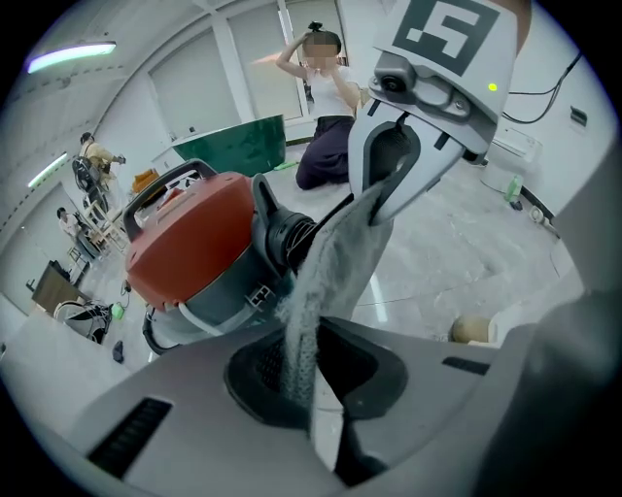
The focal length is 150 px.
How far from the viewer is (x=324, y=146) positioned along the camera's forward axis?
2.597 ft

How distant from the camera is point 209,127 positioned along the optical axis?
1.946m

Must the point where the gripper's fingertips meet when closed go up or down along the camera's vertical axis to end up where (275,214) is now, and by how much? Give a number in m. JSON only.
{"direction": "up", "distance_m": 0.087}

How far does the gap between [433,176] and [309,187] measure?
3.277 feet

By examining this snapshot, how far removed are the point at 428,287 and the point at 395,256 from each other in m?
0.170

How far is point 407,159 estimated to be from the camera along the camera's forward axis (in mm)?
92

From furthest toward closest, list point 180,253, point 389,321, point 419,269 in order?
1. point 419,269
2. point 389,321
3. point 180,253

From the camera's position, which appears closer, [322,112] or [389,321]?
[389,321]

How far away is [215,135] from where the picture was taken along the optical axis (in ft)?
3.275

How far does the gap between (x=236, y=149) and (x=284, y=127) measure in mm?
549

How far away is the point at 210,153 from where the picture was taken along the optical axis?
1.124 metres

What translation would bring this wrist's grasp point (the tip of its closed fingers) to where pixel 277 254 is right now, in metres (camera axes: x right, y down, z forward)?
(-0.039, -0.046, 0.029)

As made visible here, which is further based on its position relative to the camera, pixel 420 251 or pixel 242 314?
pixel 420 251

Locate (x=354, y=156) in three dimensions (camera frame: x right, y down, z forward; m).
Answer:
(0.043, -0.088, 0.125)

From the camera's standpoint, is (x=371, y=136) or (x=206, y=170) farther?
(x=206, y=170)

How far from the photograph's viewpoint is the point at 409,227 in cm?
61.4

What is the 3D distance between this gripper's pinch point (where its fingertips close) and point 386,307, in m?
0.415

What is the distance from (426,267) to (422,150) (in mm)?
558

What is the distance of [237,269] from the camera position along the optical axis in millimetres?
139

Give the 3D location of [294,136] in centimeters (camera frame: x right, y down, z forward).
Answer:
(-24.4, -188.3, 212.6)

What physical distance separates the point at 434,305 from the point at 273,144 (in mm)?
1730

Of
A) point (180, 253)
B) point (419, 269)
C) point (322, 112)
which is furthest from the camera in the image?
point (322, 112)

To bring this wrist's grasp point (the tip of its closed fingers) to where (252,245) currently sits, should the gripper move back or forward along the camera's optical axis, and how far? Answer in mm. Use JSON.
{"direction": "forward", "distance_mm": 37}

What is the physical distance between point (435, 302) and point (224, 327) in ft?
1.928

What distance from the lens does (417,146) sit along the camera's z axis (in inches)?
3.24

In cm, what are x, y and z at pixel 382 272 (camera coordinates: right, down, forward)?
(26.8, 9.3, 50.0)

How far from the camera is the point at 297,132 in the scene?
2.077 meters
